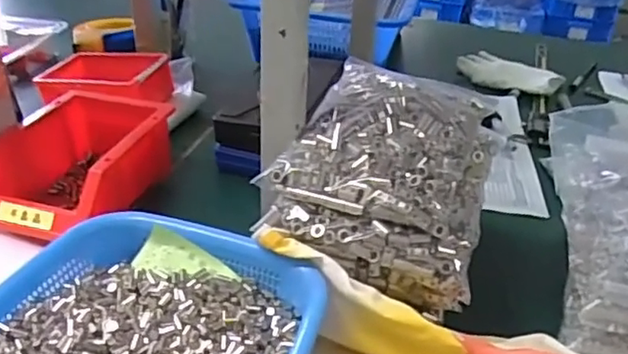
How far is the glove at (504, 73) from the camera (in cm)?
95.6
